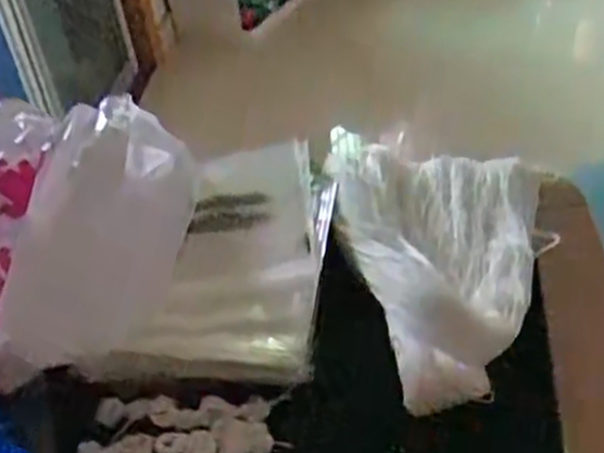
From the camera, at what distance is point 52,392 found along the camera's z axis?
489 mm

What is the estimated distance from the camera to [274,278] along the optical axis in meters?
0.541

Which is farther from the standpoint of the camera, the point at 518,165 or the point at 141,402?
the point at 518,165

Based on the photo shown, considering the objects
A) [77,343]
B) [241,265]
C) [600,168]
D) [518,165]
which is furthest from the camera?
[600,168]

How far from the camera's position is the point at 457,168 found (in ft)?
2.068

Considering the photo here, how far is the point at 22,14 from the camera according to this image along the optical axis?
2.230m

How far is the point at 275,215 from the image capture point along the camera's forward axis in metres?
0.592

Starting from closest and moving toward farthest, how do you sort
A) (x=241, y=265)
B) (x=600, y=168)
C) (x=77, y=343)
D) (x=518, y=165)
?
(x=77, y=343)
(x=241, y=265)
(x=518, y=165)
(x=600, y=168)

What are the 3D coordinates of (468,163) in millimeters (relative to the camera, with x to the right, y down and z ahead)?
(131, -49, 634)

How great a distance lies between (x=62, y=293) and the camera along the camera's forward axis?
505 mm

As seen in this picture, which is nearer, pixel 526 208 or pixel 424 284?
pixel 424 284

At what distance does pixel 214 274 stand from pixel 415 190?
167 mm

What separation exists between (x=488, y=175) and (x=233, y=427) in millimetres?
279

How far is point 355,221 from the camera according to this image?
22.69 inches

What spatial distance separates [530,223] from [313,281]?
0.549ft

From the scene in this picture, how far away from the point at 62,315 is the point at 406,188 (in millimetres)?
268

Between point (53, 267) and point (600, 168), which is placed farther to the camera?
point (600, 168)

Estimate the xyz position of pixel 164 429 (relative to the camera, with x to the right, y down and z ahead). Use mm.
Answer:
(-81, 121, 483)

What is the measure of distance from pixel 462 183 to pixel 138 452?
30.4 centimetres

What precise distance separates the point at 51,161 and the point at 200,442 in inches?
7.86

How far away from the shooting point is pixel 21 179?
57.3 cm

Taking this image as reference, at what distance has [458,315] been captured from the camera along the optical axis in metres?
0.476

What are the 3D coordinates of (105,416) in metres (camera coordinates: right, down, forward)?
(-0.118, 0.115, 0.494)
